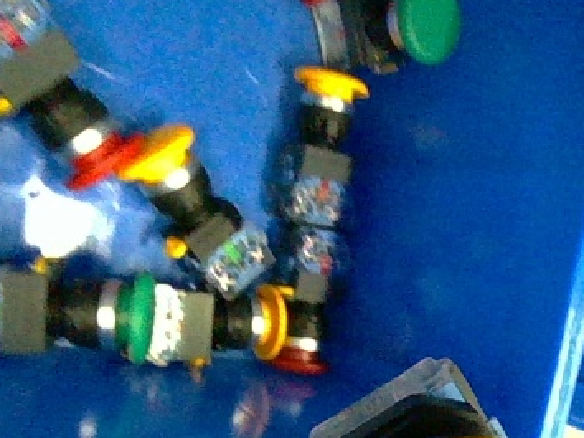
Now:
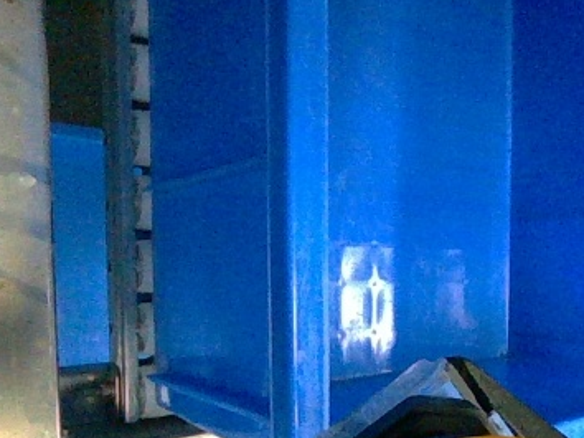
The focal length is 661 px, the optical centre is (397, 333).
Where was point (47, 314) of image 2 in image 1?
hidden
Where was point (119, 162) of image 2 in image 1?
hidden
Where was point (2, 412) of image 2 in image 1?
hidden
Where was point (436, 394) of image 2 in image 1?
on the gripper
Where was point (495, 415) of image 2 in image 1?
on the gripper
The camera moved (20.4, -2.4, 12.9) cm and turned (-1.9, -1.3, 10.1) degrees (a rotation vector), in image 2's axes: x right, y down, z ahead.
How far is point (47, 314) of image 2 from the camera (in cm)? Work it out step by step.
Same point in image 1: hidden, so can't triangulate
Depth ~ 31.4 cm
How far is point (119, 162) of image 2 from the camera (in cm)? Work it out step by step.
Same point in image 1: hidden, so can't triangulate
Depth ~ 37.2 cm
